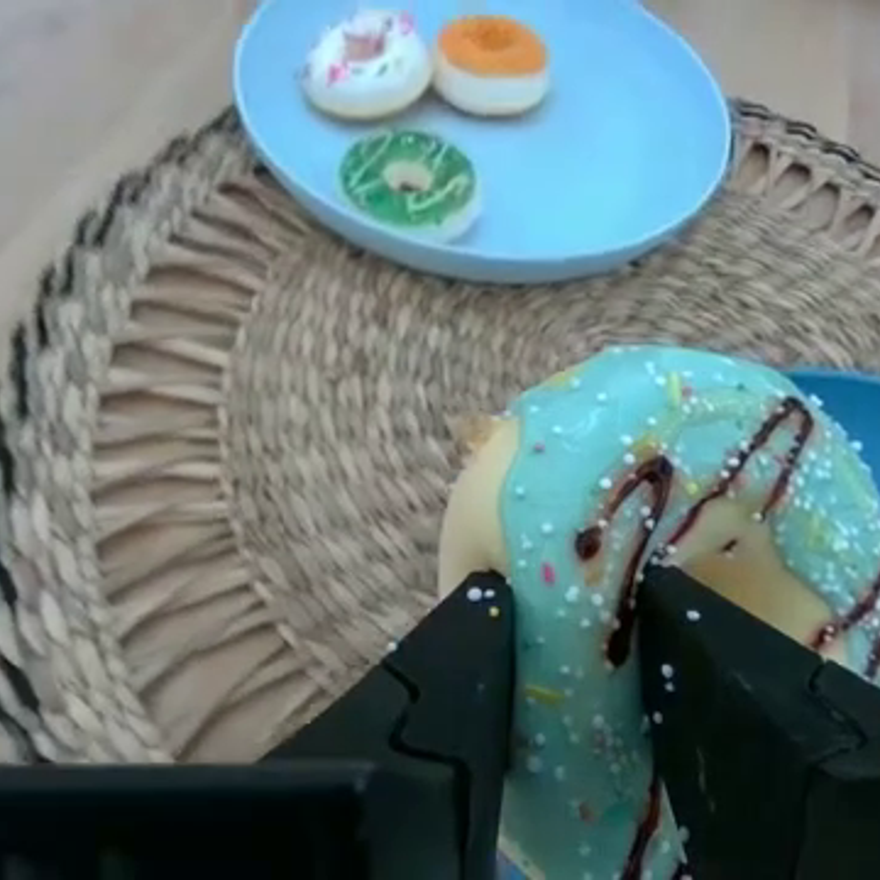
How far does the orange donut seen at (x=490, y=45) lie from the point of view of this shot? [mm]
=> 305
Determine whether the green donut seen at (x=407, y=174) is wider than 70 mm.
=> no
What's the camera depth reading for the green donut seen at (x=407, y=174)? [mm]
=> 263
